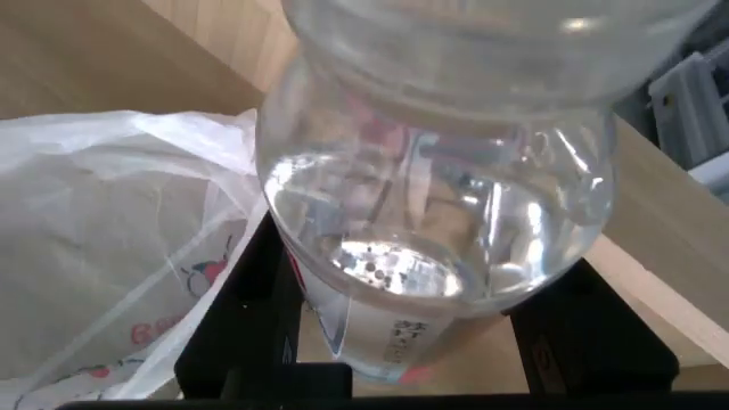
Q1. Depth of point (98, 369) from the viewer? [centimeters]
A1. Around 28.5 cm.

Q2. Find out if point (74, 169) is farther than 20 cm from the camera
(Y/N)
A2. Y

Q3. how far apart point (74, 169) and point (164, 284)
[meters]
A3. I get 0.127 m.

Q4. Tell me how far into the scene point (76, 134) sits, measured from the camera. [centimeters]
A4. Looks like 30.1 cm.

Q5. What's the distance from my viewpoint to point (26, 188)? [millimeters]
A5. Maybe 301 mm.

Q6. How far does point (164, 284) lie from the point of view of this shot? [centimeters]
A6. 33.7 cm.

